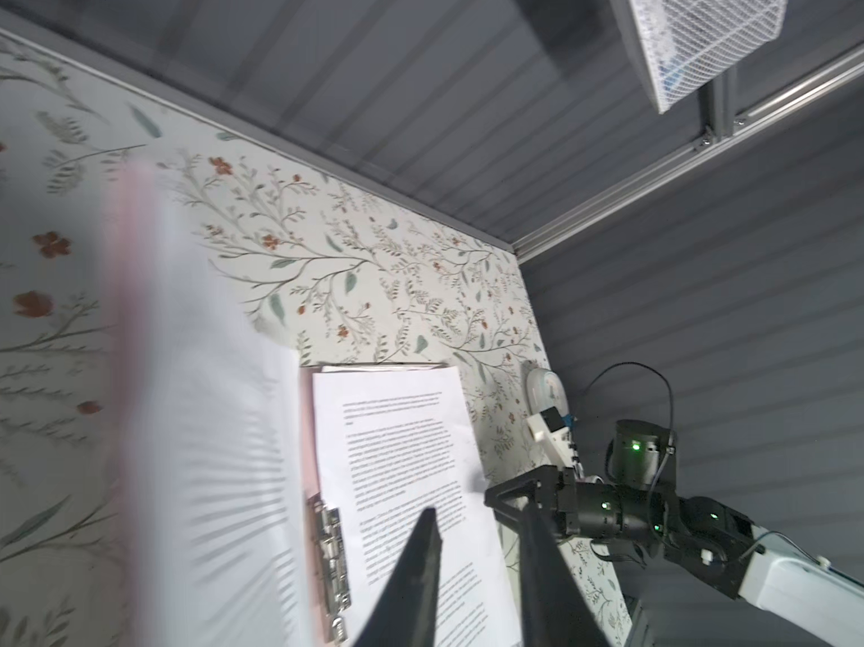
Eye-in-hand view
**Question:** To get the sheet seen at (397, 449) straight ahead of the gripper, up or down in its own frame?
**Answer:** down

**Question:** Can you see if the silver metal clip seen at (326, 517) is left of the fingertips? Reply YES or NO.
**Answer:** YES

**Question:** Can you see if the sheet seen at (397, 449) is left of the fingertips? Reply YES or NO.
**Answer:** YES

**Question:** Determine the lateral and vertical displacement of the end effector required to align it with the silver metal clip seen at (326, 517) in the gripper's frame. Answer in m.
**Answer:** left: 0.121 m; down: 0.191 m

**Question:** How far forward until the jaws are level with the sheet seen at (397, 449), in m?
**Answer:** 0.230 m

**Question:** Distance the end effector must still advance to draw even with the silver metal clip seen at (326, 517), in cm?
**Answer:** 14.5 cm

